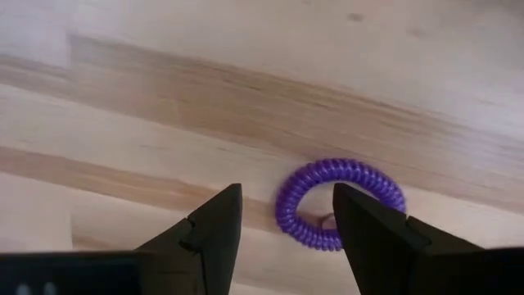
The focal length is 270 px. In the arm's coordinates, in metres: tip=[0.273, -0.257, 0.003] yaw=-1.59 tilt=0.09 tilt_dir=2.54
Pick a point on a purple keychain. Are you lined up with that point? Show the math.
Purple keychain: at (341, 170)
Where the gripper would land: (289, 183)
Gap right in the image ≈ 0.021 m
Gap up in the image ≈ 0.007 m
Image right, in the arm's axes = (cos(yaw), sin(yaw)) = (cos(-1.59), sin(-1.59)) = (-0.019, -1.000)
Image up, in the arm's axes = (-sin(yaw), cos(yaw)) = (1.000, -0.019)
Move = gap right × image right + gap up × image up = 0.021 × (-0.019, -1.000) + 0.007 × (1.000, -0.019) = (0.007, -0.021) m
Target = tip + move = (0.273, -0.257) + (0.007, -0.021) = (0.280, -0.278) m
Distance to move = √(0.007² + (-0.021)²) = 0.022 m
Lined up (within 0.02 m)? 0.022 ≥ 0.02, so no
